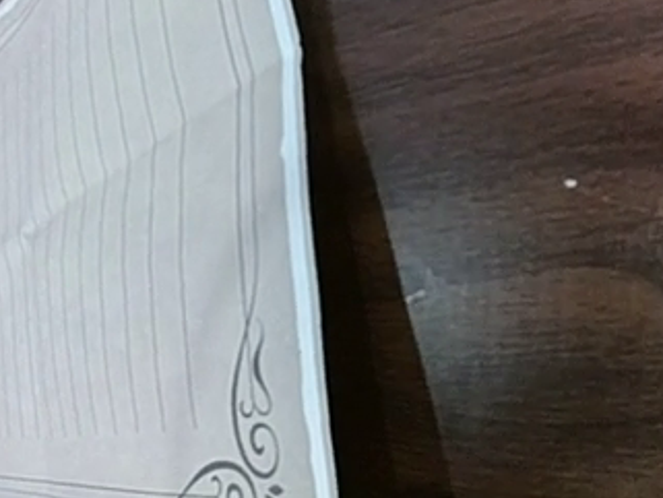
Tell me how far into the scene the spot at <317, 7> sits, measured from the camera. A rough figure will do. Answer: It's about 13cm away.
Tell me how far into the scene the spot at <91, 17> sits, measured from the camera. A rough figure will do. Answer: It's about 18cm away.
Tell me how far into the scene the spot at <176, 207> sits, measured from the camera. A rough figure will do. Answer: It's about 15cm away.
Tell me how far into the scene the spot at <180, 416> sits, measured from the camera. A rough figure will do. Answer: It's about 14cm away.
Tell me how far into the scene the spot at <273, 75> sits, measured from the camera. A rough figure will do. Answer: It's about 13cm away.
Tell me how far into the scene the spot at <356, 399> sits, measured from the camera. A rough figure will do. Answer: It's about 12cm away.
